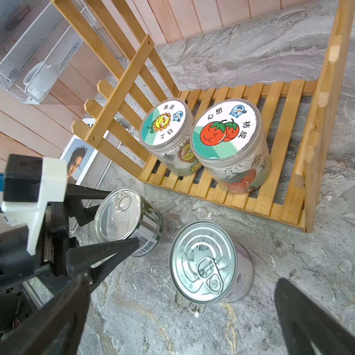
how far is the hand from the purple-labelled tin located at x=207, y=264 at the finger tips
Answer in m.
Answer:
0.115m.
